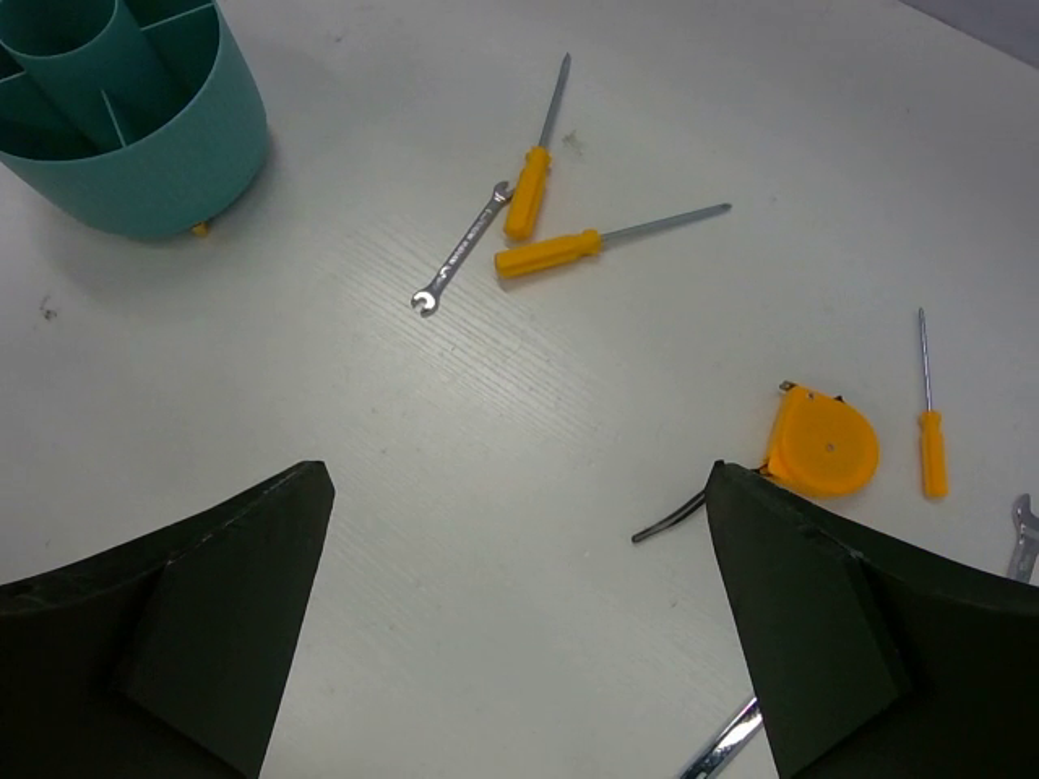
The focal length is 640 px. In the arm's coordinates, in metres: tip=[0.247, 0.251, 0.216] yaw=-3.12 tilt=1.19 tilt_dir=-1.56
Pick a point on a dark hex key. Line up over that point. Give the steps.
Dark hex key: at (669, 520)
Going straight down, the gripper lands at: (516, 554)
Gap right in the picture ≈ 0.085 m
Gap up in the picture ≈ 0.018 m
Picture right, in the arm's axes = (cos(yaw), sin(yaw)) = (cos(-3.12), sin(-3.12)) = (-1.000, -0.022)
Picture up, in the arm's axes = (-sin(yaw), cos(yaw)) = (0.022, -1.000)
Move = gap right · picture right + gap up · picture up = 0.085 · (-1.000, -0.022) + 0.018 · (0.022, -1.000) = (-0.085, -0.020) m
Target = tip + move = (0.247, 0.251) + (-0.085, -0.020) = (0.162, 0.231) m
Distance to move = √((-0.085)² + (-0.020)²) = 0.087 m
Lined up already (within 0.02 m)? 0.087 ≥ 0.02, so no
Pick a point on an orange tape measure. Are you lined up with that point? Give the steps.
Orange tape measure: at (823, 442)
Going straight down, the gripper lands at: (516, 554)
Gap right in the picture ≈ 0.170 m
Gap up in the picture ≈ 0.057 m
Picture right, in the arm's axes = (cos(yaw), sin(yaw)) = (cos(-3.12), sin(-3.12)) = (-1.000, -0.022)
Picture up, in the arm's axes = (-sin(yaw), cos(yaw)) = (0.022, -1.000)
Move = gap right · picture right + gap up · picture up = 0.170 · (-1.000, -0.022) + 0.057 · (0.022, -1.000) = (-0.169, -0.061) m
Target = tip + move = (0.247, 0.251) + (-0.169, -0.061) = (0.078, 0.190) m
Distance to move = √((-0.169)² + (-0.061)²) = 0.180 m
Lined up (within 0.02 m)? 0.180 ≥ 0.02, so no
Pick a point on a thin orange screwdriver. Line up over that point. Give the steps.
Thin orange screwdriver: at (929, 435)
Going straight down, the gripper lands at: (516, 554)
Gap right in the picture ≈ 0.238 m
Gap up in the picture ≈ 0.065 m
Picture right, in the arm's axes = (cos(yaw), sin(yaw)) = (cos(-3.12), sin(-3.12)) = (-1.000, -0.022)
Picture up, in the arm's axes = (-sin(yaw), cos(yaw)) = (0.022, -1.000)
Move = gap right · picture right + gap up · picture up = 0.238 · (-1.000, -0.022) + 0.065 · (0.022, -1.000) = (-0.237, -0.070) m
Target = tip + move = (0.247, 0.251) + (-0.237, -0.070) = (0.010, 0.181) m
Distance to move = √((-0.237)² + (-0.070)²) = 0.247 m
Lined up already (within 0.02 m)? 0.247 ≥ 0.02, so no
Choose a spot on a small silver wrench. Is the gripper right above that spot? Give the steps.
Small silver wrench: at (460, 252)
Going straight down, the gripper lands at: (516, 554)
Gap right in the picture ≈ -0.036 m
Gap up in the picture ≈ 0.187 m
Picture right, in the arm's axes = (cos(yaw), sin(yaw)) = (cos(-3.12), sin(-3.12)) = (-1.000, -0.022)
Picture up, in the arm's axes = (-sin(yaw), cos(yaw)) = (0.022, -1.000)
Move = gap right · picture right + gap up · picture up = -0.036 · (-1.000, -0.022) + 0.187 · (0.022, -1.000) = (0.040, -0.186) m
Target = tip + move = (0.247, 0.251) + (0.040, -0.186) = (0.287, 0.065) m
Distance to move = √(0.040² + (-0.186)²) = 0.190 m
Lined up (within 0.02 m)? 0.190 ≥ 0.02, so no
